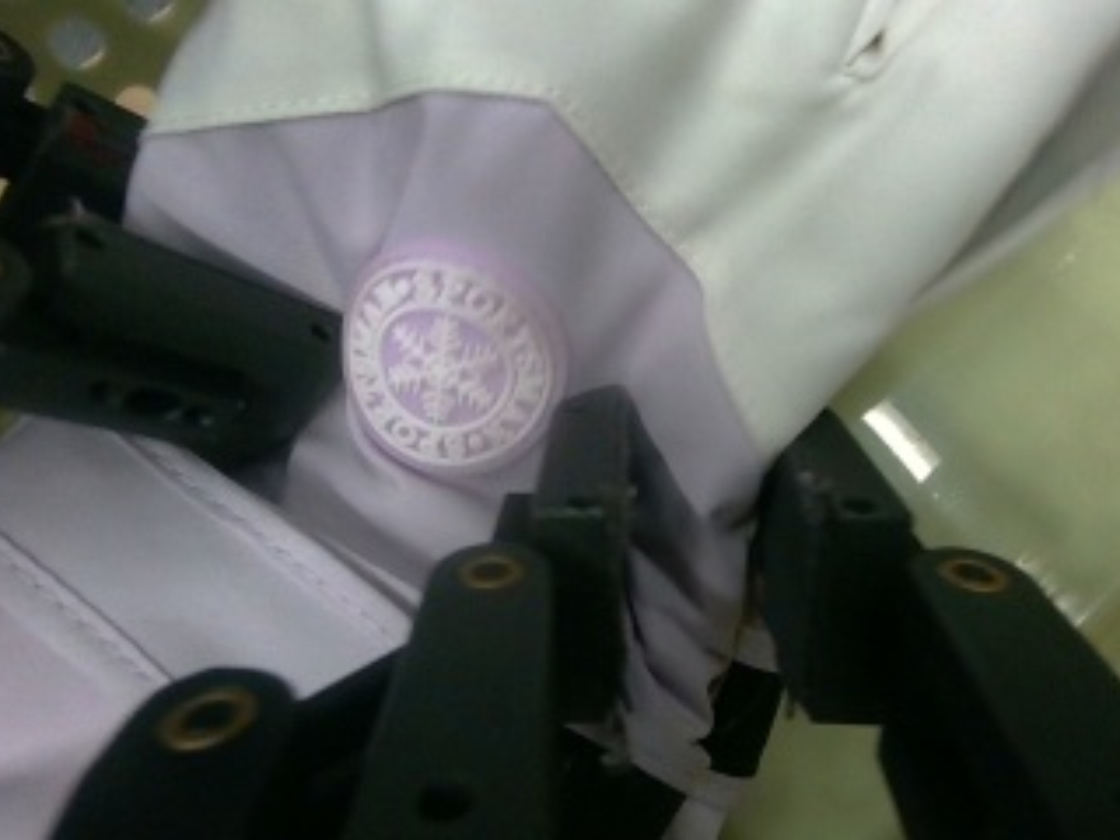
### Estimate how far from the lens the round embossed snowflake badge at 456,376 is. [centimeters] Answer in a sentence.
The round embossed snowflake badge at 456,376 is at a depth of 8.6 centimeters.

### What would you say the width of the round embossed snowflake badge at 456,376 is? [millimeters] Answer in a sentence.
A grasp on the round embossed snowflake badge at 456,376 requires a jaw opening of about 25 millimeters.

